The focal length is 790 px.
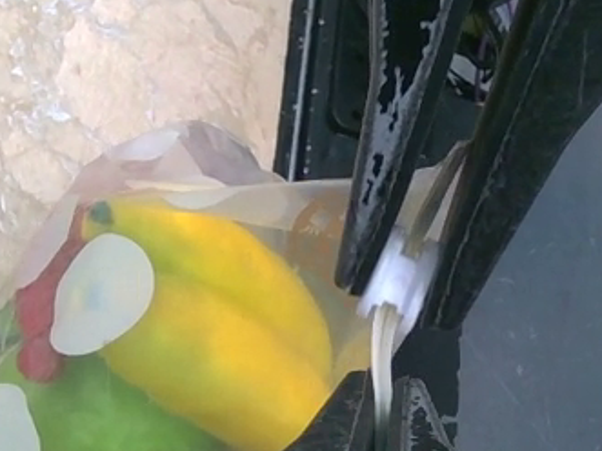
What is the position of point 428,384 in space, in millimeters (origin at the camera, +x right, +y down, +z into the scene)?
(74, 92, 443)

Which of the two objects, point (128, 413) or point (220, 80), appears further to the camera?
point (220, 80)

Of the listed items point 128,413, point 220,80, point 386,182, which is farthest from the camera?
point 220,80

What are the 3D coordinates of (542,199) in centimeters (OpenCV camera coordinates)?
(16.7, -1.8, 52.5)

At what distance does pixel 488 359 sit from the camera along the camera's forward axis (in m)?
0.467

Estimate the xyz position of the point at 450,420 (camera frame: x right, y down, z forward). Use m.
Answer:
(0.087, 0.113, 0.444)

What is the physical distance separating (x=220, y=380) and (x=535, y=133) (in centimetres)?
12.2

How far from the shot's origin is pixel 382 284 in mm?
120

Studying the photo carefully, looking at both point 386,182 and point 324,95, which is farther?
point 324,95

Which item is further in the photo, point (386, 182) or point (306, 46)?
point (306, 46)

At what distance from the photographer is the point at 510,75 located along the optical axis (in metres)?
0.094

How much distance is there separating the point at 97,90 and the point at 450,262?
13.21 inches

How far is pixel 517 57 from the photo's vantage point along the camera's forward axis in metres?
0.092

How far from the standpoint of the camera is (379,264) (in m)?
0.118

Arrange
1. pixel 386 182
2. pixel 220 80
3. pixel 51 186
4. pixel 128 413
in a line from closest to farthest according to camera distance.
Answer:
pixel 386 182
pixel 128 413
pixel 51 186
pixel 220 80

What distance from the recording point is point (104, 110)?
415mm

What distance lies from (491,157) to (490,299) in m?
0.397

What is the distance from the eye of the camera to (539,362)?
0.485m

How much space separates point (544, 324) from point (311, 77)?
21.5cm

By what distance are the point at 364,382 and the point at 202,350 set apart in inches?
2.89

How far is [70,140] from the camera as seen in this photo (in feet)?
1.319

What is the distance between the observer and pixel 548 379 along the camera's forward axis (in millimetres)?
485

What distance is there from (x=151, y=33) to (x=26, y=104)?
78 mm
